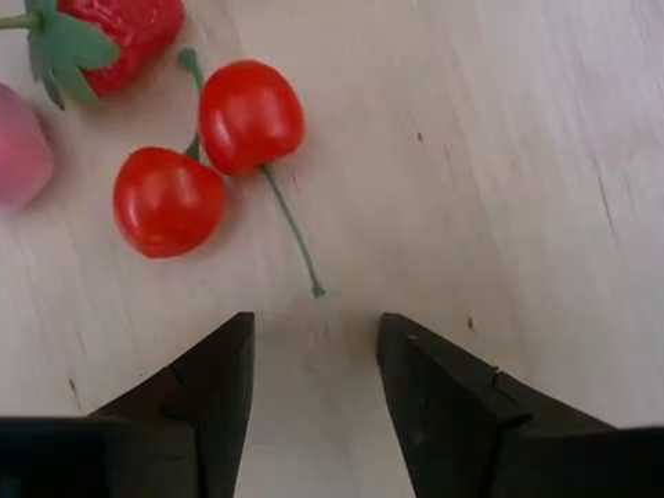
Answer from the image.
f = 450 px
lateral/vertical alignment correction for the small round red toy fruit at pixel (252, 125)
(Unit: centimetres) Format: JSON Count right and down as positive.
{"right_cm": -1.6, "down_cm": -4.9}
How long is a straight line from the fingertips to the strawberry at pixel (96, 39), in centimetres? Format: JSON
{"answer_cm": 8.2}
What vertical jog, in the gripper frame, puts the fingertips in line with the green stem at pixel (320, 291), in centimetres? Format: JSON Count down as positive.
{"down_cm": -0.9}
Tell me the distance from the camera to the small round red toy fruit at pixel (252, 125). (Unit: centimetres) Format: JSON
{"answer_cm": 9.4}
